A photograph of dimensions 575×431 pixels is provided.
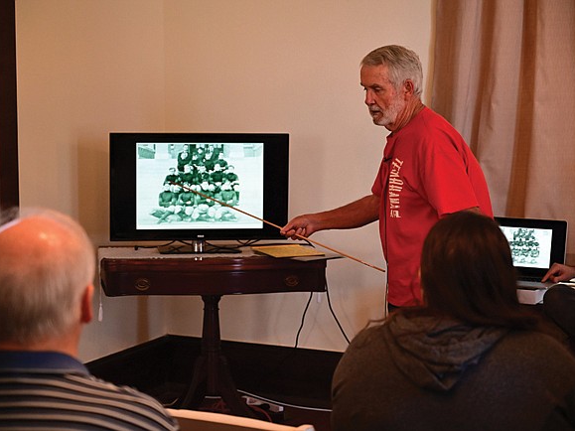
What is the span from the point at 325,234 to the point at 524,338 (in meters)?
2.54

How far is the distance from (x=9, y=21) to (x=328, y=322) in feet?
6.72

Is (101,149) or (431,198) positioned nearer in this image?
(431,198)

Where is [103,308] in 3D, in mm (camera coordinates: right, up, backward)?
(-905, -457, -4101)

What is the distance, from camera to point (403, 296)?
2.80 meters

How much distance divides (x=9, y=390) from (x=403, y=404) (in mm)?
754

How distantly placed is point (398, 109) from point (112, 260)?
134 cm

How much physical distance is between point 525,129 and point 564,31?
44 cm

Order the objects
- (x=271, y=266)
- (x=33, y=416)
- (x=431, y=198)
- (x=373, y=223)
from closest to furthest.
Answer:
(x=33, y=416) < (x=431, y=198) < (x=271, y=266) < (x=373, y=223)

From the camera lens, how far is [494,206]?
371 centimetres

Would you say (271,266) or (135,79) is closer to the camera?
(271,266)

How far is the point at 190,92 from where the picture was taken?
4388 mm

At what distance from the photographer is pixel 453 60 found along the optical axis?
3.76 m

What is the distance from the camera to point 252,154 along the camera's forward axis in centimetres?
373

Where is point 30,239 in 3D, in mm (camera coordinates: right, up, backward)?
(-398, -38, -1287)

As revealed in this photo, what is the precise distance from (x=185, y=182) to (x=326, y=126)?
0.84 meters

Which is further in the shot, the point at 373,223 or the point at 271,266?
the point at 373,223

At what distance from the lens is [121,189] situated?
3.65 m

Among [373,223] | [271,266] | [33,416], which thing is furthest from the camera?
[373,223]

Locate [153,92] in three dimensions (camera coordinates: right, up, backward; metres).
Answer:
(-0.70, 0.64, -4.37)

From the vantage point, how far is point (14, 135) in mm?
3418

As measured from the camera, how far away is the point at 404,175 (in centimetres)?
273

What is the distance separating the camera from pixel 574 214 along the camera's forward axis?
3.53m
